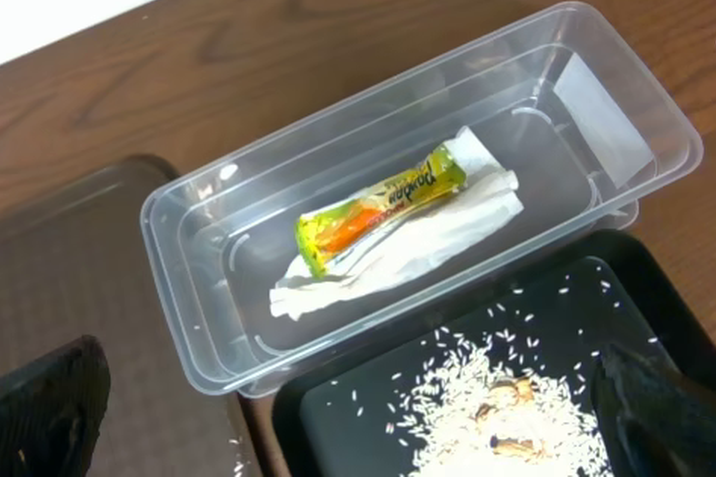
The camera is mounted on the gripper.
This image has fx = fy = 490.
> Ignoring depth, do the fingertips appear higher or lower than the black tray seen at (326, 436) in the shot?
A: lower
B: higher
B
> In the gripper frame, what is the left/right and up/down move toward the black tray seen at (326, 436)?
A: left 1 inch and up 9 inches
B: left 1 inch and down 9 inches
B
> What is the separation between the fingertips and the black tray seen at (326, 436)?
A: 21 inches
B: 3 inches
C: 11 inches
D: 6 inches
C
